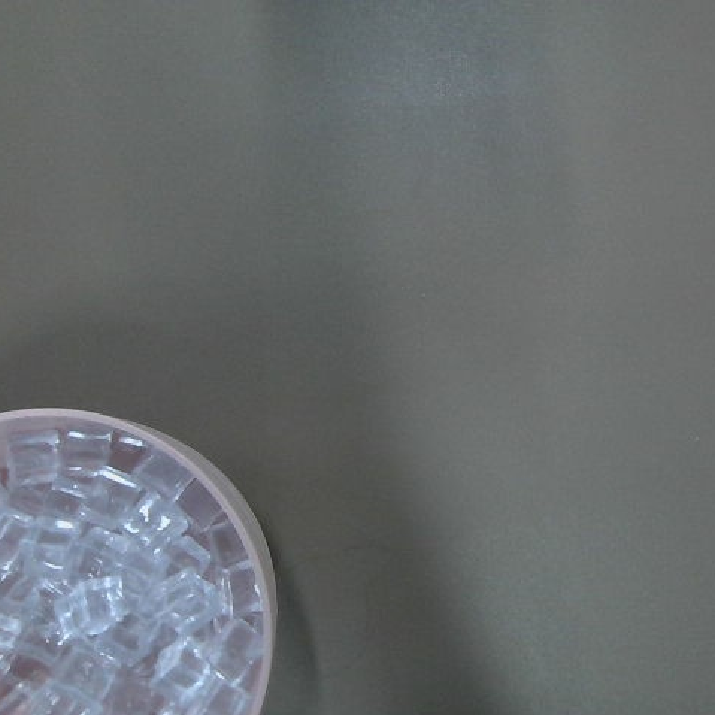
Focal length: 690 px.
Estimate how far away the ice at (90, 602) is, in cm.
33.8
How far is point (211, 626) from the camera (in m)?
0.344
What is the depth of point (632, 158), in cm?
39.1
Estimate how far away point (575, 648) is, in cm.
39.2
